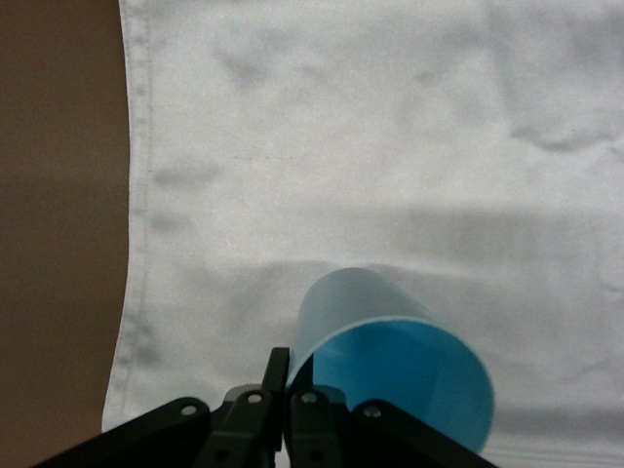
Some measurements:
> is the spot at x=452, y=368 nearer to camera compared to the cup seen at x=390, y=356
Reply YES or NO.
YES.
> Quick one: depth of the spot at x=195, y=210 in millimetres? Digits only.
224
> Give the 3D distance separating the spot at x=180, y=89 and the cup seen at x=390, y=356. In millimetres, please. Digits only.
189
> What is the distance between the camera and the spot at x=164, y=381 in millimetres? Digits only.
224
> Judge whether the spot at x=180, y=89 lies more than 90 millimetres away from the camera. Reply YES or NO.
YES.
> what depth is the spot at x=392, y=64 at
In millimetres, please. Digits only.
220
